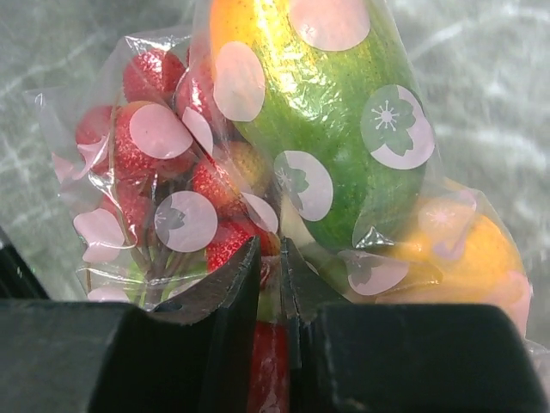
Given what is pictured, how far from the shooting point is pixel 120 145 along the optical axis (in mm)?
138

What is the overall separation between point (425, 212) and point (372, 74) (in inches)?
1.91

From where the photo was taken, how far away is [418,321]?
33 millimetres

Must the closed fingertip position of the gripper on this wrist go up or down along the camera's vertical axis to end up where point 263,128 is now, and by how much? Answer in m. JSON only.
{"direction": "up", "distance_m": 0.045}

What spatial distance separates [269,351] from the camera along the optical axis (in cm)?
12.4

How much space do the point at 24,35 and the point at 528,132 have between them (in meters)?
0.375

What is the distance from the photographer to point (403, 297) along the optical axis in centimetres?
11.4

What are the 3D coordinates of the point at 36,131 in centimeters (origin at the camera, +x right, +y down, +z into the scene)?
(-20.1, -6.0, 27.3)

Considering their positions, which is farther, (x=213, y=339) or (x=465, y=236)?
(x=465, y=236)

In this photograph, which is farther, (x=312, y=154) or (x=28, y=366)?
(x=312, y=154)

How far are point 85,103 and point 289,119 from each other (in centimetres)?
21.8

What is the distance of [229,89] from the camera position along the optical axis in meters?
0.117

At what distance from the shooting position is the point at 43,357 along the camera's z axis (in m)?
0.031

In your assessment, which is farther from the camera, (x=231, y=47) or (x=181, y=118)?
(x=181, y=118)

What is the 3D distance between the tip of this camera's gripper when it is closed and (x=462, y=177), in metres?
0.121

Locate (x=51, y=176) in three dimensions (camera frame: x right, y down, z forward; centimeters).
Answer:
(-18.6, -2.3, 26.9)

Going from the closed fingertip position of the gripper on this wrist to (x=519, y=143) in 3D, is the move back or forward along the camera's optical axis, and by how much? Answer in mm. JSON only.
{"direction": "forward", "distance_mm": 34}

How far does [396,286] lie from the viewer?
115 mm

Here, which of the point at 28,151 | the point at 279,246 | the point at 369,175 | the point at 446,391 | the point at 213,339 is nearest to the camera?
the point at 446,391

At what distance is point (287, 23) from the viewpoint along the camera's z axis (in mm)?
106

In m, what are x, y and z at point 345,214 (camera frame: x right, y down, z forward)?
(0.021, 0.003, 0.113)

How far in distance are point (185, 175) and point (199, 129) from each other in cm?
2.0

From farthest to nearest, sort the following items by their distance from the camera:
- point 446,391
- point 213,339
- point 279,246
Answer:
point 279,246
point 213,339
point 446,391

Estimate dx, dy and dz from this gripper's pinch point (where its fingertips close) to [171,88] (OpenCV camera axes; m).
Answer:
(-0.045, -0.072, 0.004)

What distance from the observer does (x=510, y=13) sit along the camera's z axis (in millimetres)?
186

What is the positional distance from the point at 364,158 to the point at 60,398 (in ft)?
0.311
